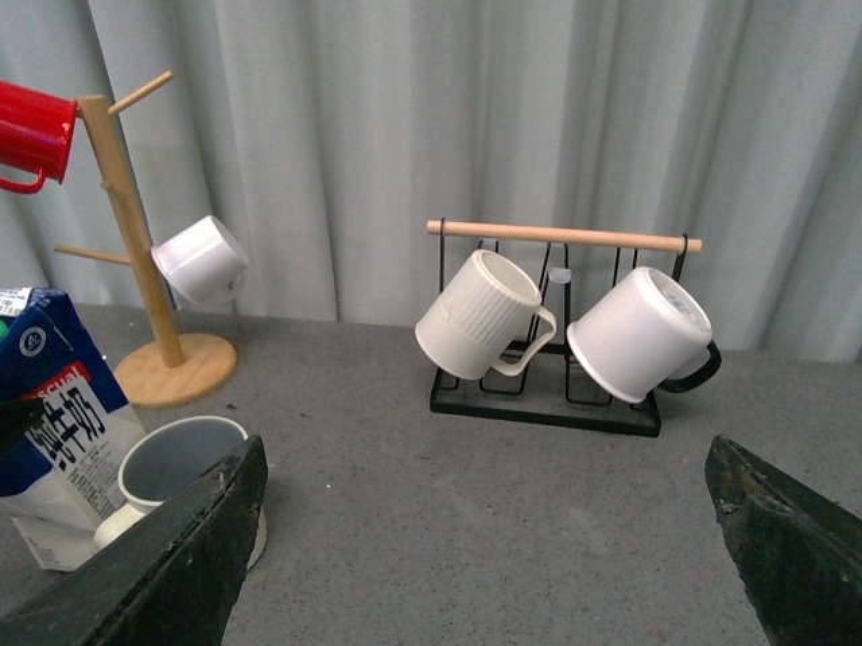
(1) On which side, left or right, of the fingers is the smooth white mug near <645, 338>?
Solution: Right.
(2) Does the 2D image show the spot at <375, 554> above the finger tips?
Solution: No.
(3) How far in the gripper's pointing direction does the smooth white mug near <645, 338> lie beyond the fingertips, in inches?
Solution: 11.7 inches.
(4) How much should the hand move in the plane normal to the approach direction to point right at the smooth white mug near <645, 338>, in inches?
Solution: Right by 6.5 inches, down by 6.1 inches.
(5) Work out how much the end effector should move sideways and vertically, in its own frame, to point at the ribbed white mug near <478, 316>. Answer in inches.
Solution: Right by 1.2 inches, down by 6.0 inches.
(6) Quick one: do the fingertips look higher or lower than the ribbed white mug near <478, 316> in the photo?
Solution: Lower.
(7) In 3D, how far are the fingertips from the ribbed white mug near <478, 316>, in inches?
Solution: 14.5 inches.
